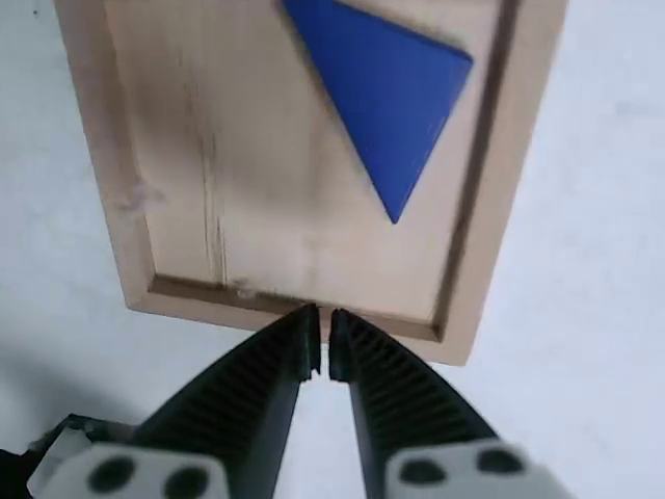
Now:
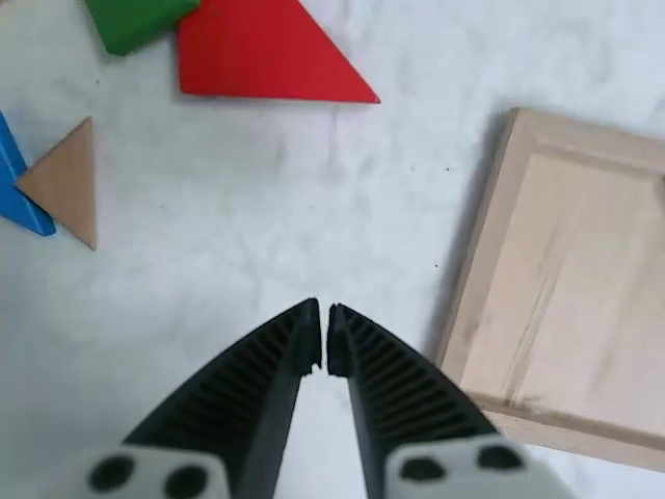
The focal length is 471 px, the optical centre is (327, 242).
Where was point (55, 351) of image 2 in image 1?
out of view
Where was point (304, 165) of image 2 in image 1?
out of view
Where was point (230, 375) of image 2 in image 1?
on the gripper
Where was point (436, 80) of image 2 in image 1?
out of view
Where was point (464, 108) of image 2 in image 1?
out of view
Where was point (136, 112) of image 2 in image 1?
out of view
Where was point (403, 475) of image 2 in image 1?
on the gripper
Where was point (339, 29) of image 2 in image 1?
out of view
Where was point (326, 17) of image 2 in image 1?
out of view
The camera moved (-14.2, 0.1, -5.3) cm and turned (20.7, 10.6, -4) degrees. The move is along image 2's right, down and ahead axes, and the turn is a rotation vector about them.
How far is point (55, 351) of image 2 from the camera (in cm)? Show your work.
Same point in image 1: out of view, so can't triangulate
Depth by eye ≈ 20.1 cm
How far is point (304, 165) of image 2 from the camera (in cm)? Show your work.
Same point in image 1: out of view, so can't triangulate
Depth by eye ≈ 18.3 cm
